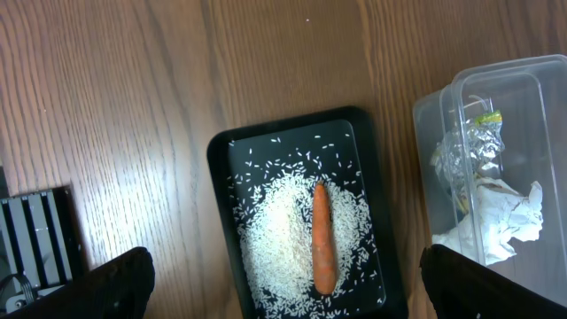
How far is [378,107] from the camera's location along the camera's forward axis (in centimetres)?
36.9

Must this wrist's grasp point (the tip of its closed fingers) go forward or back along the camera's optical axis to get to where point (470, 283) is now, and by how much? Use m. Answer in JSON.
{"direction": "back", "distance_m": 0.023}

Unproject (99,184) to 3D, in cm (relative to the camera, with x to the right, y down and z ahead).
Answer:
(-22.2, 2.9, 34.0)

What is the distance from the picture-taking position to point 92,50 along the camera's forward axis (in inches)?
13.32

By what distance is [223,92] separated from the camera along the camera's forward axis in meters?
0.352

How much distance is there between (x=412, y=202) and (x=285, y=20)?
28.3 cm

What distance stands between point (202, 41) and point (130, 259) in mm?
323

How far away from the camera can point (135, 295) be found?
8.5 cm

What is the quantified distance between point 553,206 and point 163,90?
0.484 metres

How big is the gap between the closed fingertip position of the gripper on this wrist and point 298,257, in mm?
277

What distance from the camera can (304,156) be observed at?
357 millimetres

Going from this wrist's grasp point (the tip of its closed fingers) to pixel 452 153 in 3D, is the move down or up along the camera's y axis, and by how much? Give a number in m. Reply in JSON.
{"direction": "up", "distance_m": 0.041}

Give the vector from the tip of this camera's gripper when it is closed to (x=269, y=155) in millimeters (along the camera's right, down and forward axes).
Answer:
(-18, -40, 258)

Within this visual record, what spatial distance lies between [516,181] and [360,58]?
9.40 inches

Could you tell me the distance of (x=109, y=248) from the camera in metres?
0.342

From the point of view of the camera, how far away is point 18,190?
1.088ft

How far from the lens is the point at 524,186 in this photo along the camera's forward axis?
0.338 m

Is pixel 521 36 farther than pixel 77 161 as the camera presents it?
Yes

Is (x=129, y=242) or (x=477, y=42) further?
(x=477, y=42)

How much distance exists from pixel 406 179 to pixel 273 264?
0.202 metres

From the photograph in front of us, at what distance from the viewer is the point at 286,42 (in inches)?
14.10

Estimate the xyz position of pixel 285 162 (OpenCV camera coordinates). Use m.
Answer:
(0.000, 0.003, 0.355)

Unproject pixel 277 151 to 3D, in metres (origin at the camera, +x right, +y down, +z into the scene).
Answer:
(-0.010, -0.011, 0.354)

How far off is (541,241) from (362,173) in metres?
0.272

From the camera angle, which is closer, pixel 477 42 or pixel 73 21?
pixel 73 21
